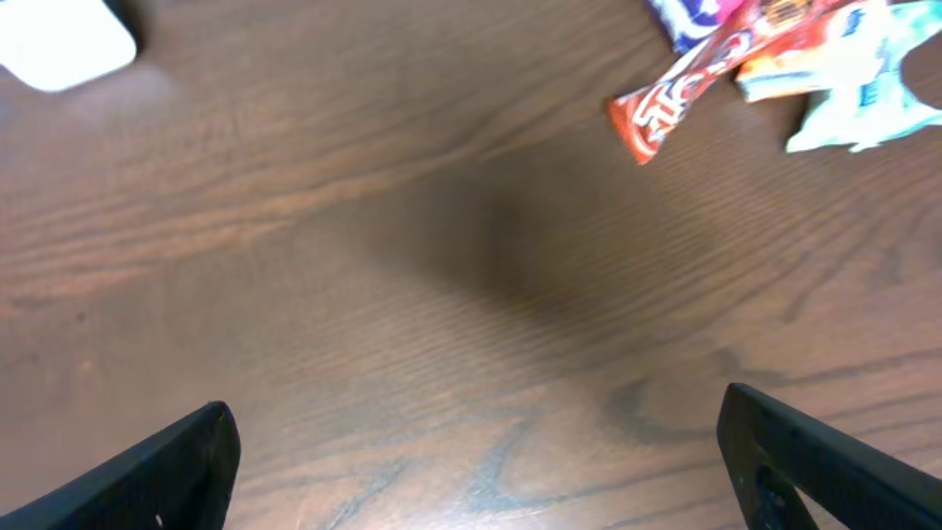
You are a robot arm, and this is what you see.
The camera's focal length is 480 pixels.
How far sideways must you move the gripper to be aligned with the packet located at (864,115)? For the packet located at (864,115): 25.6 centimetres to the right.
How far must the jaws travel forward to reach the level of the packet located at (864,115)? Around 24.8 centimetres forward.
